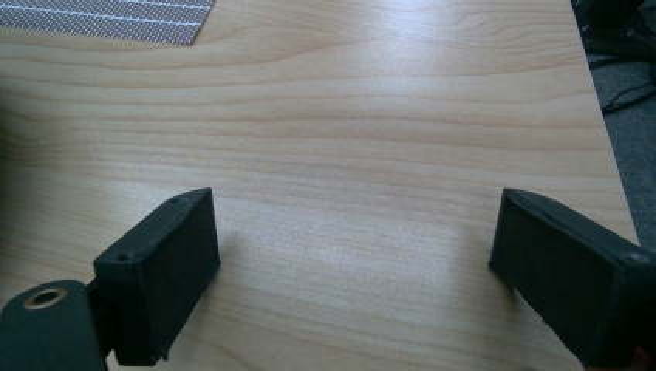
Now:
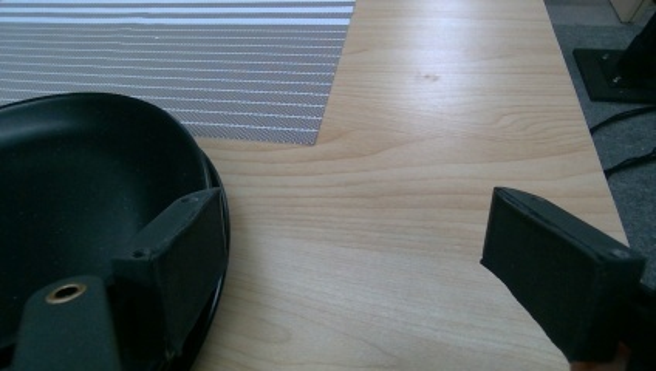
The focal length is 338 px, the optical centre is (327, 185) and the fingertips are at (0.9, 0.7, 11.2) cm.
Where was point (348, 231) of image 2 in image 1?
[222, 170]
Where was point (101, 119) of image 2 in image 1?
out of view
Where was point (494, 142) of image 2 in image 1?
[452, 50]
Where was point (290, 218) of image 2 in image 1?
[134, 151]
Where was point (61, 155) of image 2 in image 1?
out of view
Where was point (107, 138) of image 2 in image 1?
out of view
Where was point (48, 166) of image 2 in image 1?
out of view
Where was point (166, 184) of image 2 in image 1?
out of view
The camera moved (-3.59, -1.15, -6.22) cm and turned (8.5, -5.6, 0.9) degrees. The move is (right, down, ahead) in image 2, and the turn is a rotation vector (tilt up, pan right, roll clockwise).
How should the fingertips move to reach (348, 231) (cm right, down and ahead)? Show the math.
Same point in image 1: (222, 170)
Lens distortion: small
Without the rotation = (222, 170) rotated by (-8.5, 5.6, -0.9) degrees = (257, 221)
Parallax in x = 257 - 348 = -91 px
Pixels from centre = 257 - 327 = -70 px
Depth = (focal length × move right - pixels from centre × move ahead) / parallax = (338 × (-3.59) - (-70) × (-6.22)) / (-91) = (-1213.42 - 435.4) / (-91) = -1648.82 / (-91) = 18.1 cm
Right of the camera = (x - centre x) × depth / focal length = (348 - 327) × 18.1 / 338 = 1.1 cm
Down from the camera = (y - centre y) × depth / focal length = (231 - 185) × 18.1 / 338 = 2.5 cm
Offset = (right, down, depth) - fingertips = (1.1, 2.5, 18.1) - (0.9, 0.7, 11.2) = (0.2, 1.8, 6.9) cm
Between the fingers? no
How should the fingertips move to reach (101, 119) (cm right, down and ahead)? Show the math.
Same point in image 1: out of view, so can't triangulate
Estimated depth ≈ 21.1 cm
Right of the camera ≈ -14.3 cm
Down from the camera ≈ -4.1 cm
Offset = (right, down, depth) - fingertips = (-14.3, -4.1, 21.1) - (0.9, 0.7, 11.2) = (-15.2, -4.8, 9.9) cm
Between the fingers? no
